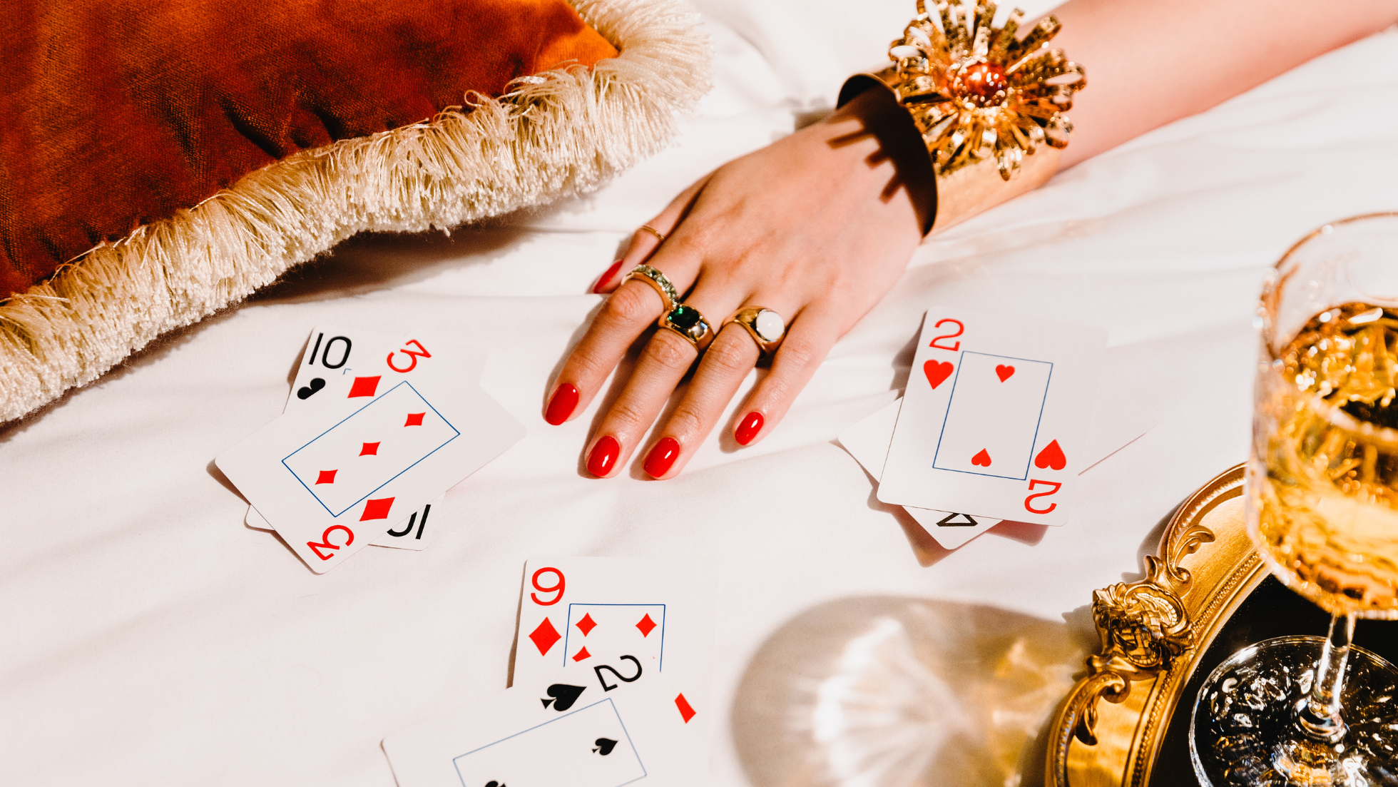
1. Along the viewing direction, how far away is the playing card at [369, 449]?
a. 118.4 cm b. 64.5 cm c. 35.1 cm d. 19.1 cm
c
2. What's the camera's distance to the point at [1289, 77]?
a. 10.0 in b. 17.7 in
b
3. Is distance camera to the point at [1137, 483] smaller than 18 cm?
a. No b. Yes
a
